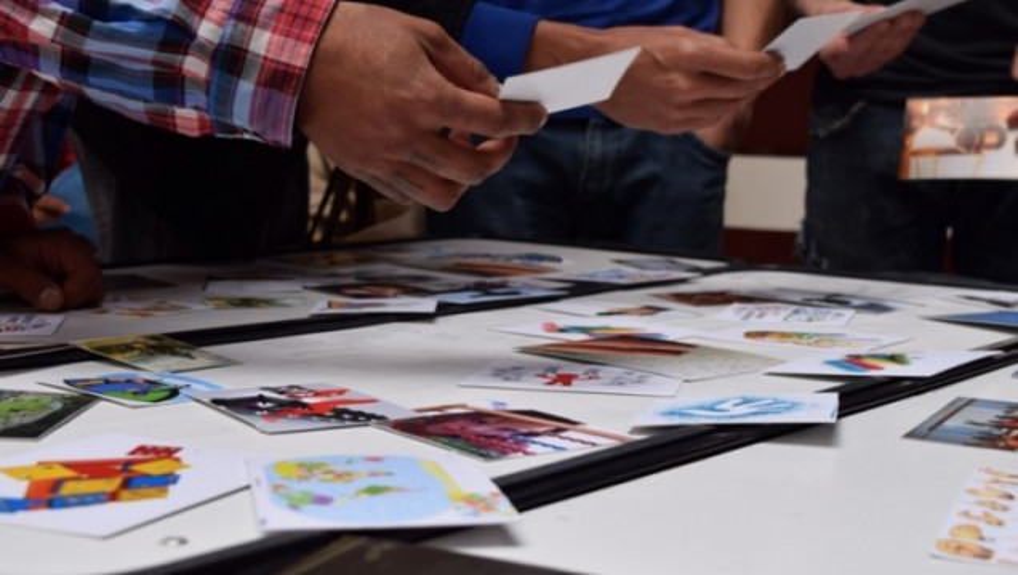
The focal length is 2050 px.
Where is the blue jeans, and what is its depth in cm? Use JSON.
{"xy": [601, 191], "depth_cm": 238.7}
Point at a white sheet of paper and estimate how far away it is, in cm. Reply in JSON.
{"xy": [740, 410], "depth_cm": 134.6}
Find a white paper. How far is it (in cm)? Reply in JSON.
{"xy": [570, 82], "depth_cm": 152.1}
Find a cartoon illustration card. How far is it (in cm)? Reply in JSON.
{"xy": [373, 492], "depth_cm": 116.9}
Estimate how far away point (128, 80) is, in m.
1.53
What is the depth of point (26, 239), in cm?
177.6
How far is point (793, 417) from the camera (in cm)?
132.4
